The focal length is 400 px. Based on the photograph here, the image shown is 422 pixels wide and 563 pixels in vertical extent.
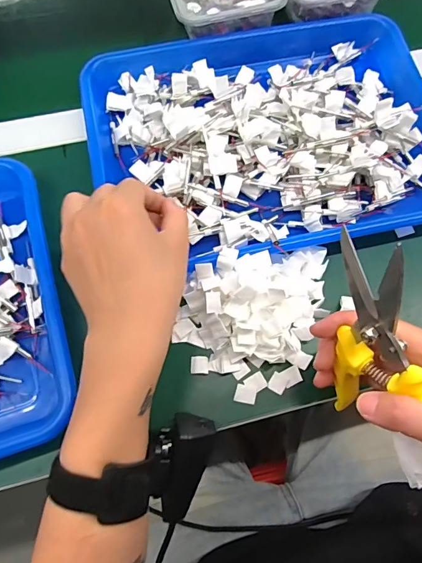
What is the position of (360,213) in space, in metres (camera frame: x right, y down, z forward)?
(0.138, -0.063, 0.357)

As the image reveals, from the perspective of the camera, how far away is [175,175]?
0.355 m

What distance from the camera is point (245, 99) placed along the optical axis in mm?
385

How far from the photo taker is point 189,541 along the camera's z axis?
424mm

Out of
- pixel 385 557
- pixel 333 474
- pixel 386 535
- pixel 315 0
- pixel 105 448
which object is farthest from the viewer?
pixel 333 474

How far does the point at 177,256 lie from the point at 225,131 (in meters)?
0.158

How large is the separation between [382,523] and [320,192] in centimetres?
32.4

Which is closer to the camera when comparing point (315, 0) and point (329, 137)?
point (329, 137)

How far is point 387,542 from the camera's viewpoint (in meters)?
0.333

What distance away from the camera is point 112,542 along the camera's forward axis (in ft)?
0.798

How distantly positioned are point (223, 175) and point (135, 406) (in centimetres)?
21.5

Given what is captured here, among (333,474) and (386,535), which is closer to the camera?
(386,535)

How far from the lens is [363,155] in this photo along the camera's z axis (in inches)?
13.55

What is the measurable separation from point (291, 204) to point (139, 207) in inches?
6.01

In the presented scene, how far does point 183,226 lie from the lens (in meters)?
0.293

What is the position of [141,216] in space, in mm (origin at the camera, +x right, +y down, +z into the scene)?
(-43, -41, 261)

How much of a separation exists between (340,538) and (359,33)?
1.708ft

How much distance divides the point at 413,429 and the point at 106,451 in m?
0.175

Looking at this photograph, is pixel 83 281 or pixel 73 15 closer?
pixel 83 281

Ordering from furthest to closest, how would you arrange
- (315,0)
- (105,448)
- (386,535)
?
(315,0) > (386,535) > (105,448)

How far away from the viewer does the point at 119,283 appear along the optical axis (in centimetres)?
24.7

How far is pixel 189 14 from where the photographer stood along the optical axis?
39.9 centimetres

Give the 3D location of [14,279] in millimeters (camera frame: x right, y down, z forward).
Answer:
(-159, -2, 345)
